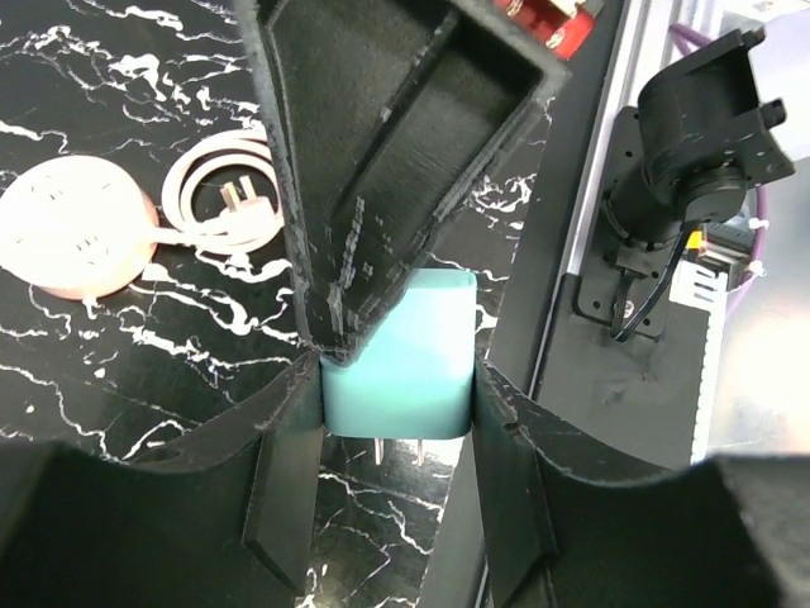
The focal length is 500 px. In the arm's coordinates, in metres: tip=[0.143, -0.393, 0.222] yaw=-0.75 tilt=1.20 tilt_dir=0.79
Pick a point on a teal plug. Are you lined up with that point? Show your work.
Teal plug: at (406, 389)
Going straight down, the gripper lands at: (400, 372)
Gap right in the image ≈ 0.000 m
Gap up in the image ≈ -0.008 m
Image right, in the arm's axes = (cos(yaw), sin(yaw)) = (cos(-0.75), sin(-0.75)) = (0.732, -0.682)
Image up, in the arm's axes = (-sin(yaw), cos(yaw)) = (0.682, 0.732)
Move = gap right × image right + gap up × image up = 0.000 × (0.732, -0.682) + (-0.008) × (0.682, 0.732) = (-0.005, -0.006) m
New position = tip + move = (0.143, -0.393) + (-0.005, -0.006) = (0.138, -0.399) m
Distance to move = √((-0.005)² + (-0.006)²) = 0.008 m
Lined up (within 0.02 m)? 0.008 < 0.02, so yes
